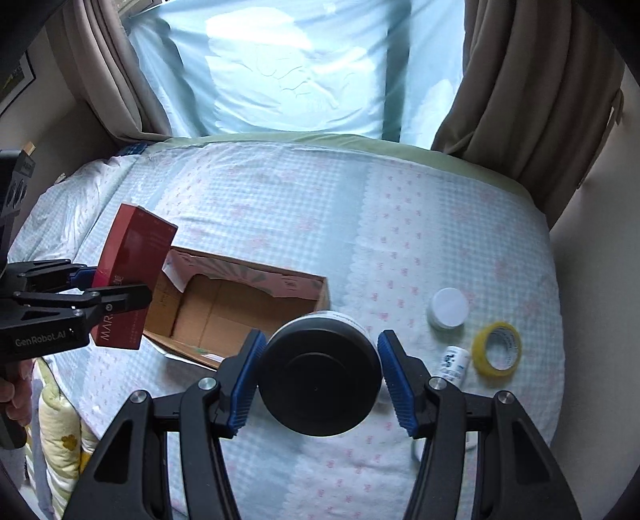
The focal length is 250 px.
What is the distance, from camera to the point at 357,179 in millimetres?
558

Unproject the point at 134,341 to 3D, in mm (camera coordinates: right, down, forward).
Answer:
(-145, 53, 146)

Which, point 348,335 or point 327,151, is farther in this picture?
point 327,151

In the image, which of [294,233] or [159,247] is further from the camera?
[294,233]

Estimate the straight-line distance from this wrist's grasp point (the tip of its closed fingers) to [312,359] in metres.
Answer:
0.039

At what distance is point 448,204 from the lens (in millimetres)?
502

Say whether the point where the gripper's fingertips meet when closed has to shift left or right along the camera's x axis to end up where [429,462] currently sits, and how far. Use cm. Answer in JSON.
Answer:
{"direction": "right", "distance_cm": 2.5}

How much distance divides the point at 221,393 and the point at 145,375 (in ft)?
1.664

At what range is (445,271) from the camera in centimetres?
43.6

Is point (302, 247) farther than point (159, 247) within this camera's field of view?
Yes

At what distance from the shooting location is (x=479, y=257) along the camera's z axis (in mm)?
438

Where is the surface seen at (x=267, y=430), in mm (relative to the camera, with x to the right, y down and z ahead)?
(-90, 263, 347)

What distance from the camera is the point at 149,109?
74.9 cm

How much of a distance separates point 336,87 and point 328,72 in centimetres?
7.2

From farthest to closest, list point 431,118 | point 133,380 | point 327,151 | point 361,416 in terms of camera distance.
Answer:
point 431,118 > point 327,151 > point 133,380 > point 361,416

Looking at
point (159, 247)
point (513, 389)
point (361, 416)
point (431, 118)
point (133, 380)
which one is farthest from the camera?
point (431, 118)

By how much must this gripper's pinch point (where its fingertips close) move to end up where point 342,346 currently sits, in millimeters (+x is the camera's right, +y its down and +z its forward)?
(7, -9, -37)

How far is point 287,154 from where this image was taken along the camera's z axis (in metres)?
0.622

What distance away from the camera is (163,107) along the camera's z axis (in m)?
0.832

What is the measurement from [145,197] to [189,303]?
48.4 centimetres

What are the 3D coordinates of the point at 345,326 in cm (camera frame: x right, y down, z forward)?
(1.0, 2.1, 9.7)

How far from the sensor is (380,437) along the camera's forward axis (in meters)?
0.325

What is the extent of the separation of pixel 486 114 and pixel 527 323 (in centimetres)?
51.0

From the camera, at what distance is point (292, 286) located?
0.396 m

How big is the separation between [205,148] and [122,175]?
44.2 cm

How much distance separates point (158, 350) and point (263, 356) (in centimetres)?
35.1

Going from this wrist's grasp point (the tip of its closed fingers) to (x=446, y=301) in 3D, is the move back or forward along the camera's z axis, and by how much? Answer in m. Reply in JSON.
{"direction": "forward", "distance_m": 0.245}
